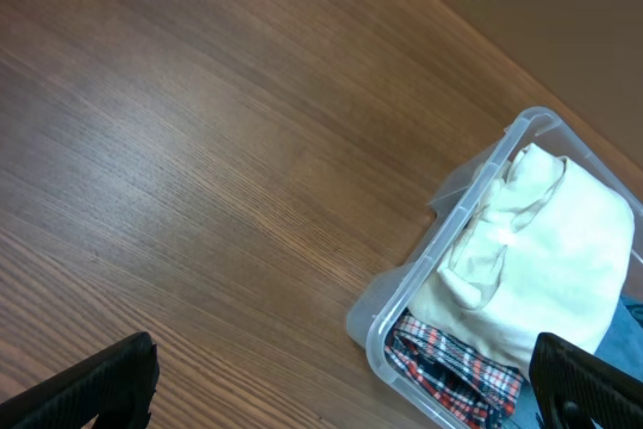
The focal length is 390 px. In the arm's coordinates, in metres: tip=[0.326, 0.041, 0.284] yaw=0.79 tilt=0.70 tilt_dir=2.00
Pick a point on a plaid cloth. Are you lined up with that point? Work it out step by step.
Plaid cloth: pixel (474, 385)
Where the gripper would land if lowered straight down: (257, 304)
Gap right in the picture ≈ 0.193 m
Gap up in the picture ≈ -0.071 m
Picture right, in the arm's axes = (cos(yaw), sin(yaw)) = (cos(0.79), sin(0.79)) = (0.704, 0.710)
Picture up, in the arm's axes = (-sin(yaw), cos(yaw)) = (-0.710, 0.704)
Move = gap right × picture right + gap up × picture up = 0.193 × (0.704, 0.710) + (-0.071) × (-0.710, 0.704) = (0.186, 0.087) m
Target = tip + move = (0.326, 0.041) + (0.186, 0.087) = (0.512, 0.128) m
Distance to move = √(0.186² + 0.087²) = 0.205 m
Lined up (within 0.02 m)? 0.205 ≥ 0.02, so no
